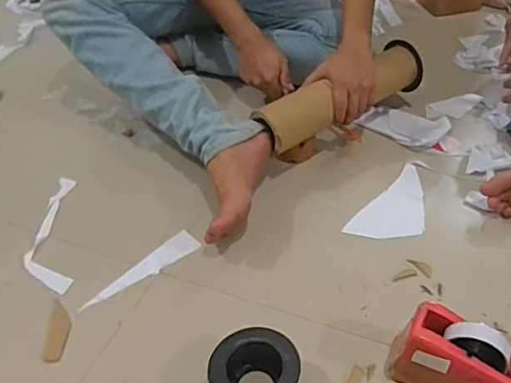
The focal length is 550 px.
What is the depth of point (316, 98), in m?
0.992
